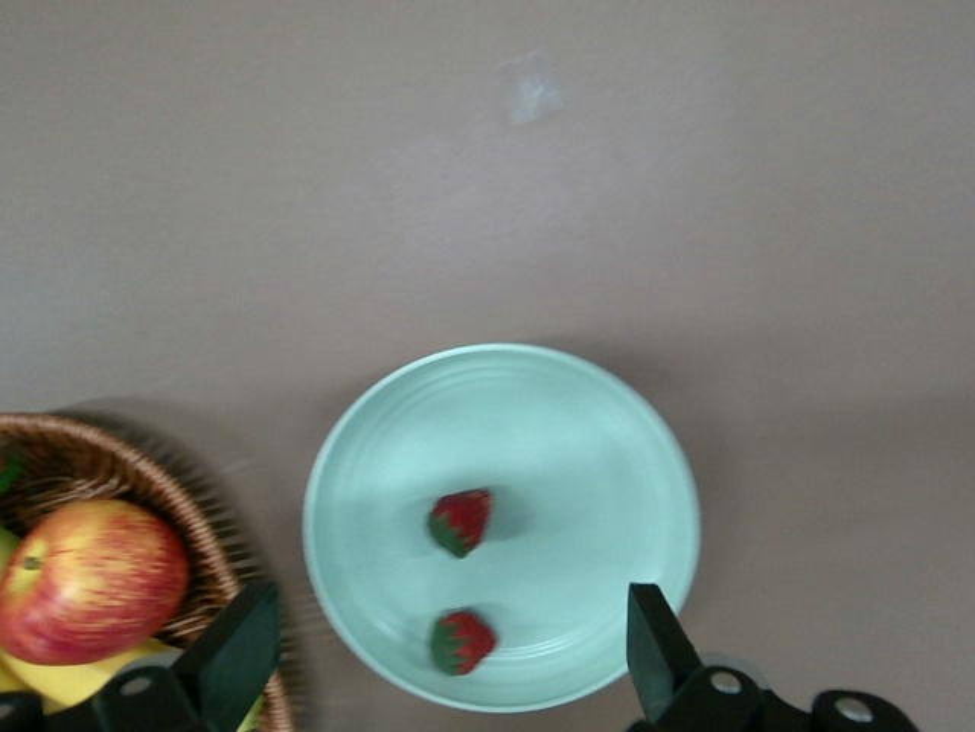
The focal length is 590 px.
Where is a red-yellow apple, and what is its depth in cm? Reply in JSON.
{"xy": [89, 577], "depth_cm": 25.7}
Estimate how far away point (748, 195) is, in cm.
28.9
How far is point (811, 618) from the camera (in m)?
0.324
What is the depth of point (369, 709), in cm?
34.4
